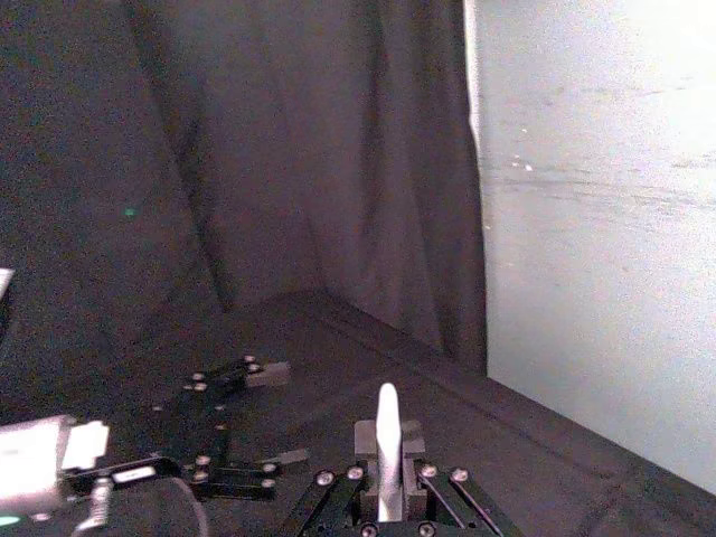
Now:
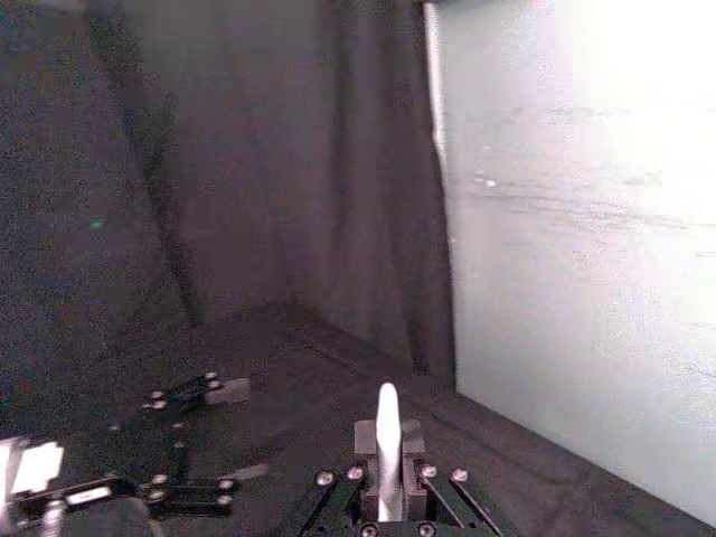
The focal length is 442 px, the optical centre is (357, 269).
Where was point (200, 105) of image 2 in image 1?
[233, 91]
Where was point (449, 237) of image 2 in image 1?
[483, 224]
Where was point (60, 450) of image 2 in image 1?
[106, 429]
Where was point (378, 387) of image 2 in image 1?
[413, 375]
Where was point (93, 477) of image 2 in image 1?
[138, 456]
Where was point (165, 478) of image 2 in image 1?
[208, 459]
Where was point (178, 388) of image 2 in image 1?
[217, 371]
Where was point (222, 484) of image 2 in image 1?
[265, 468]
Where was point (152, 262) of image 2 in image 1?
[186, 248]
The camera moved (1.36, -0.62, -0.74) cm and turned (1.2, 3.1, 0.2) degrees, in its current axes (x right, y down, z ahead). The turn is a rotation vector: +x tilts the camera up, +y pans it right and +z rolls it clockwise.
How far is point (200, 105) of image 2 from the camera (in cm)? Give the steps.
In image 1: (233, 91)
Lens distortion: small
Corrected for the turn = (233, 91) rotated by (-1.2, -3.1, -0.2) degrees = (207, 99)
Shift in x = 207 − 200 = 7 px, too small to triangulate
Estimated depth ≈ 66.8 cm
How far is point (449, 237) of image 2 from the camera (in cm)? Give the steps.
In image 1: (483, 224)
Lens distortion: small
Corrected for the turn = (483, 224) rotated by (-1.2, -3.1, -0.2) degrees = (457, 233)
Shift in x = 457 − 449 = 8 px, too small to triangulate
Estimated depth ≈ 84.1 cm
